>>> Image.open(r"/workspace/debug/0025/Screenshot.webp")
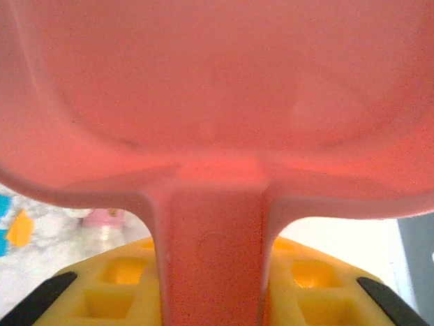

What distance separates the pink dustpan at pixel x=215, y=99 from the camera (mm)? 84 mm
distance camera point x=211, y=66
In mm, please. 81 mm
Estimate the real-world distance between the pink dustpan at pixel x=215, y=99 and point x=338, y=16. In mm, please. 41 mm
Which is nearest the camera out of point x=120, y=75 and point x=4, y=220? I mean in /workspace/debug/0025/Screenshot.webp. Point x=120, y=75
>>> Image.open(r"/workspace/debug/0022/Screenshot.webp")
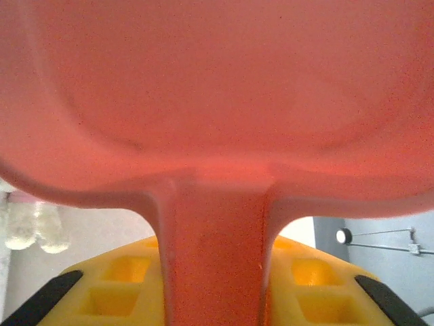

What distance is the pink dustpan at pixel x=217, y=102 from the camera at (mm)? 80 mm
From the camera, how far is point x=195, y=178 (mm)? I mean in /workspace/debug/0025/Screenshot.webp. 65 mm
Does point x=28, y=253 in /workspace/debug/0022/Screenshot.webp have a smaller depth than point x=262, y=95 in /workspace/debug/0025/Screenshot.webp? No
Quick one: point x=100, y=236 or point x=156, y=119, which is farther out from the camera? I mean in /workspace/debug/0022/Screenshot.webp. Point x=100, y=236
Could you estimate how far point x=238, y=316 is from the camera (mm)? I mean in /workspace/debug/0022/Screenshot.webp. 69 mm
